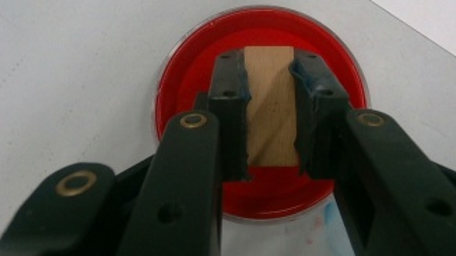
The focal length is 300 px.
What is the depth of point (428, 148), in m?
0.121
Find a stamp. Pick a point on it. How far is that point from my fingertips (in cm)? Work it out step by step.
Where the fingertips would meet: at (263, 82), depth ~ 10.8 cm
Stamp: at (270, 107), depth ~ 9.9 cm
Forward = object depth - fingertip depth = 9.9 - 10.8 = -0.9 cm
Right of the fingertips ~ 0.2 cm
Down from the fingertips ~ 0.8 cm
Distance = sqrt(forward**2 + right**2 + down**2) = sqrt((-0.9)**2 + 0.2**2 + 0.8**2) = 1.2 cm
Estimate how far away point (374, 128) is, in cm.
7.5
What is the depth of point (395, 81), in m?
0.125
